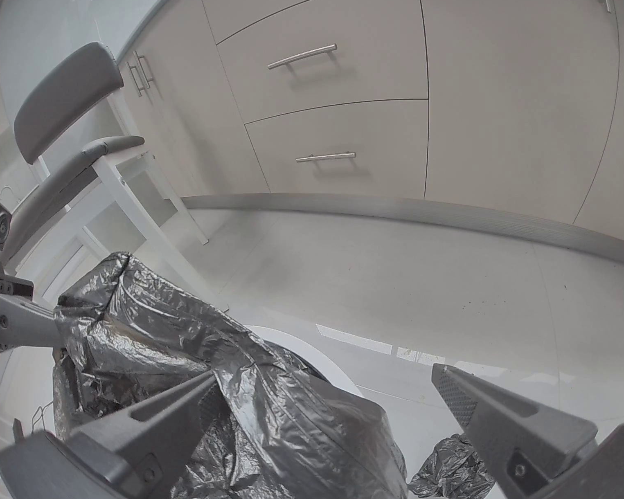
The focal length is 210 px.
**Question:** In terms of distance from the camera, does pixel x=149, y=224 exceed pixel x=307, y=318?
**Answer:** no

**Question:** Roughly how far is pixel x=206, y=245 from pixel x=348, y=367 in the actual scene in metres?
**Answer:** 0.667 m

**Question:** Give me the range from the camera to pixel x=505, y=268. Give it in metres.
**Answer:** 0.375 m

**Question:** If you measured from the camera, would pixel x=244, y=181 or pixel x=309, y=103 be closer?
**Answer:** pixel x=309, y=103

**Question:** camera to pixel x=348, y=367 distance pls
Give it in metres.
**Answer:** 0.338 m

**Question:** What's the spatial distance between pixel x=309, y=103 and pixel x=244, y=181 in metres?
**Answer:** 0.355 m

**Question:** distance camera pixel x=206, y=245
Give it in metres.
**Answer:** 0.762 m

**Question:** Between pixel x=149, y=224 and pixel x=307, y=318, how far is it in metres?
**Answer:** 0.357 m

